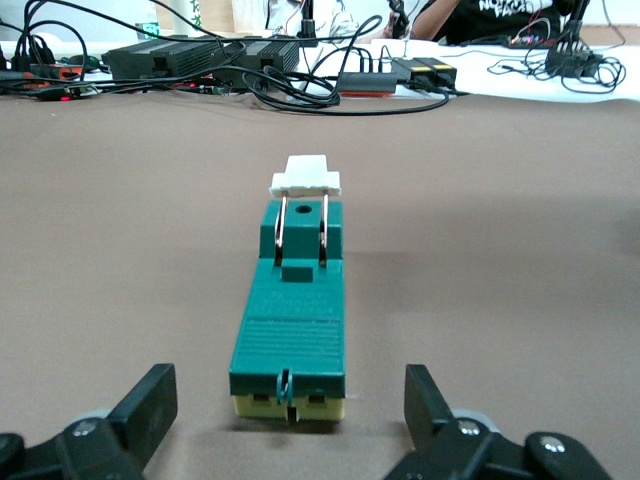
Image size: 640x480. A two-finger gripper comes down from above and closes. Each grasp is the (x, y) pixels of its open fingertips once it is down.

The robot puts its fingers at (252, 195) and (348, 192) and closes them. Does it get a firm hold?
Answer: No

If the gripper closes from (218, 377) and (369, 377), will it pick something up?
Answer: No

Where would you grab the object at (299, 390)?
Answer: [[240, 283], [365, 285]]

